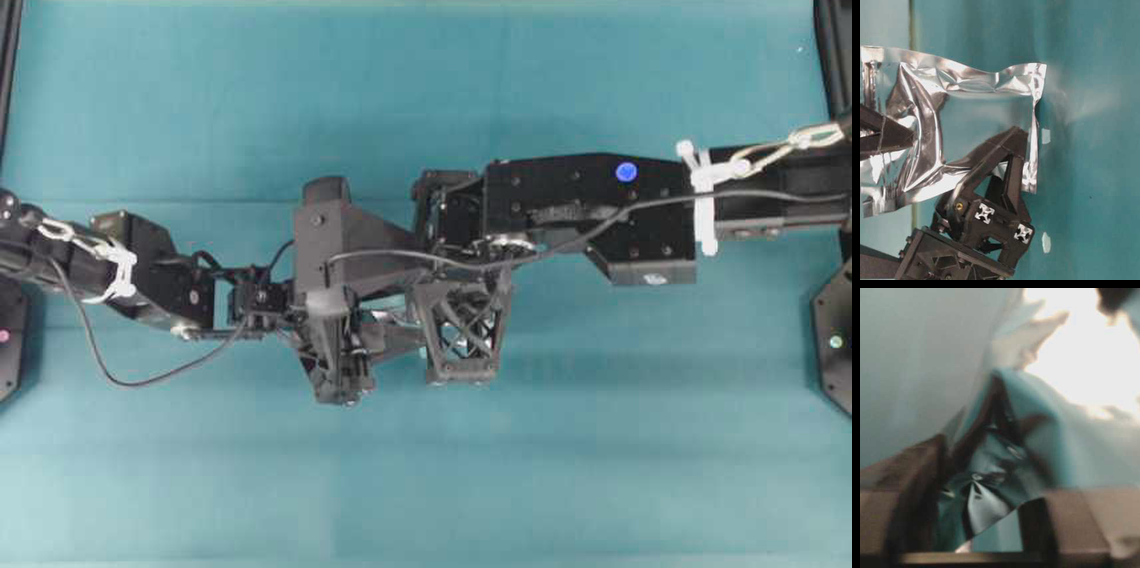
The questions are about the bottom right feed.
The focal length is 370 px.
<question>Give the depth of the surface at (x=1112, y=304) relative to the camera. Report lengths in millimetres.</question>
<answer>235</answer>
<question>Give the depth of the surface at (x=930, y=388) relative to the camera. Report lengths in millimetres.</question>
<answer>186</answer>
<question>Give the depth of the surface at (x=980, y=304) relative to the camera. Report lengths in millimetres.</question>
<answer>219</answer>
<question>Give the depth of the surface at (x=905, y=304) relative to the camera. Report lengths in millimetres.</question>
<answer>208</answer>
